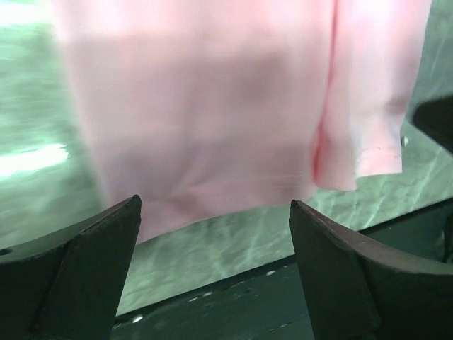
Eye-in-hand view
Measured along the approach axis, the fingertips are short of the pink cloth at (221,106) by 0.050 m.
